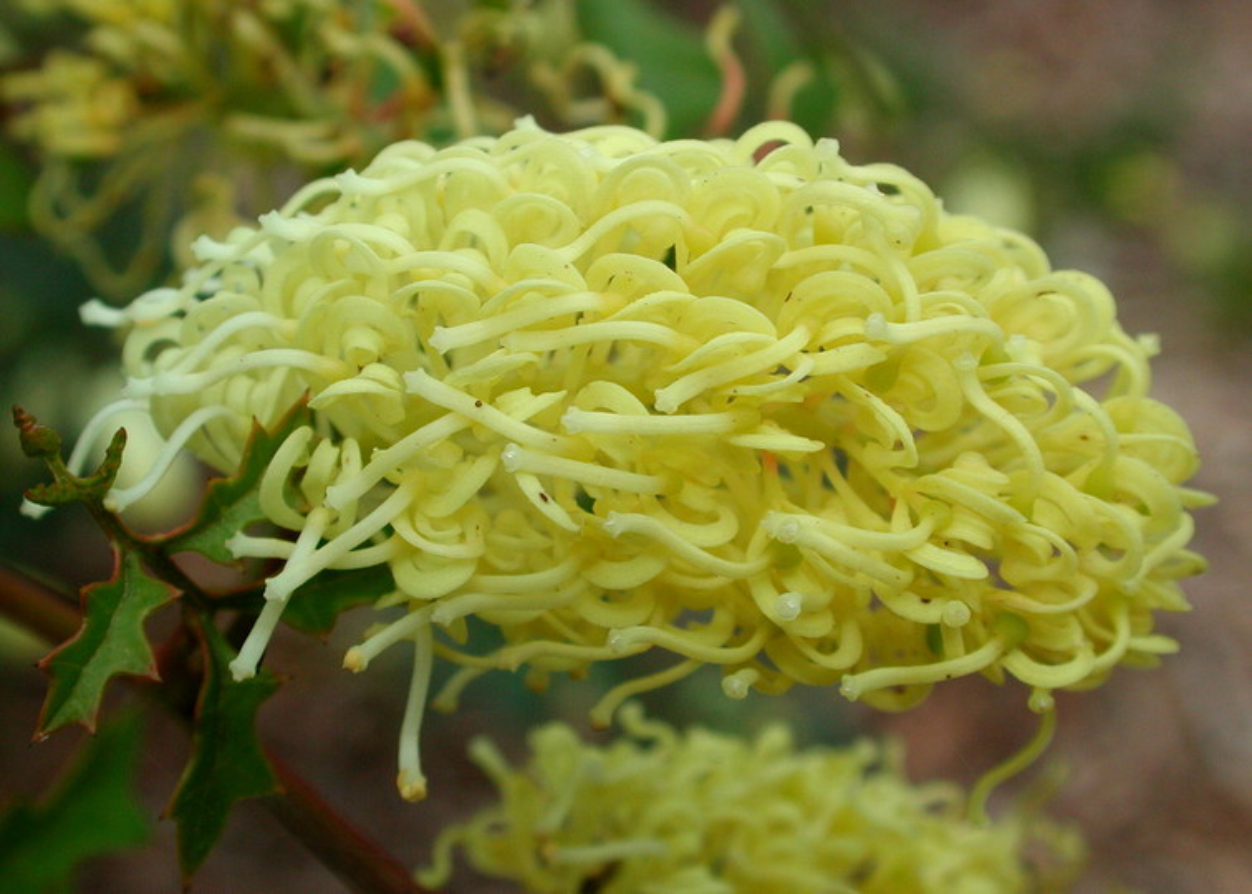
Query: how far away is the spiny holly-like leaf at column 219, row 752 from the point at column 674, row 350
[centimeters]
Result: Roughly 3.6 cm
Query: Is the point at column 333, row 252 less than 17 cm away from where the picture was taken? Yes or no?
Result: Yes
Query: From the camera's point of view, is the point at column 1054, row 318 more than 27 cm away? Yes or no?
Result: No
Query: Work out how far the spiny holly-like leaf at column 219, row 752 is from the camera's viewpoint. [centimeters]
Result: Roughly 12.1 cm
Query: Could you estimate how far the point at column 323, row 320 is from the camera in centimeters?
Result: Roughly 11.9 cm
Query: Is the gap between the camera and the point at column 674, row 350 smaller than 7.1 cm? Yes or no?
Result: No
